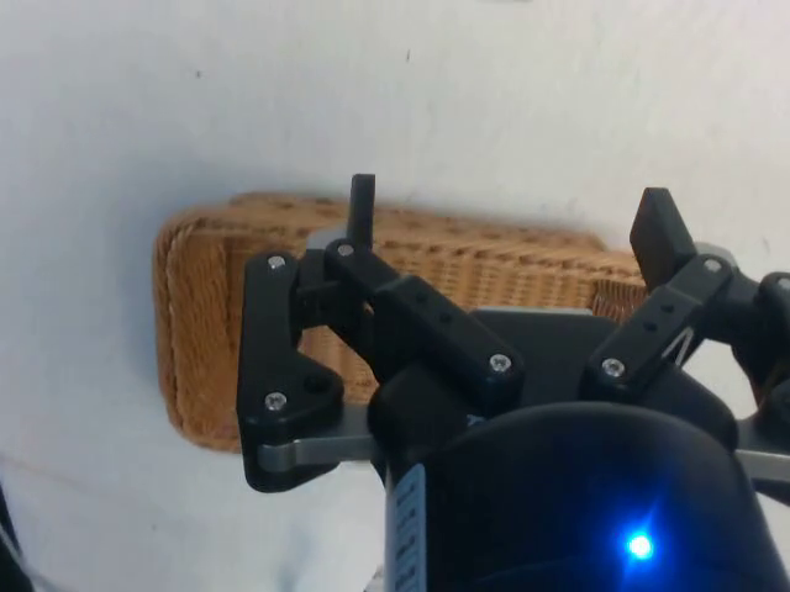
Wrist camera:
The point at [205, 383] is 1.6 inches above the table.
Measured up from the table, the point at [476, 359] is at 11.8 inches.
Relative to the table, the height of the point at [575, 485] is 13.1 inches.
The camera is 15.9 inches above the table.
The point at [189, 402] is 2.2 inches above the table.
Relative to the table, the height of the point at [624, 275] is 2.5 inches.
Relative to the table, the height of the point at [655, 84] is 0.0 inches.
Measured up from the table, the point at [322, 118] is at 0.0 inches.
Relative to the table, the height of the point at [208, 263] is 1.2 inches.
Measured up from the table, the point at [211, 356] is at 1.2 inches.
